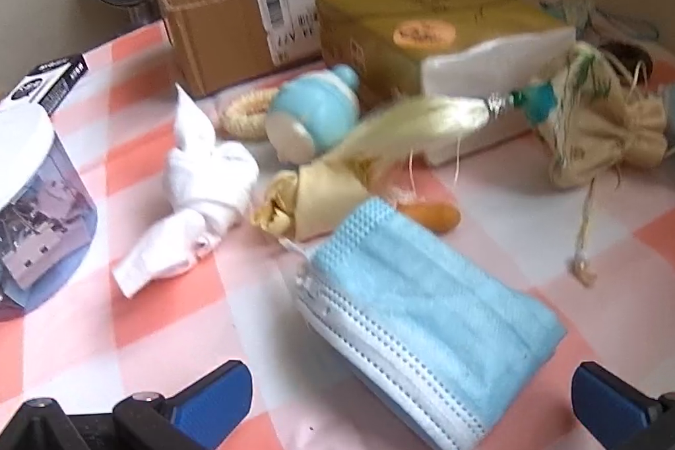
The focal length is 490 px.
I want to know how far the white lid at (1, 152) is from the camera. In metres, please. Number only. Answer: 0.170
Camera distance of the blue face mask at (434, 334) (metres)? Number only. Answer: 0.145
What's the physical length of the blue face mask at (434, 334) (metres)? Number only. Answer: 0.080
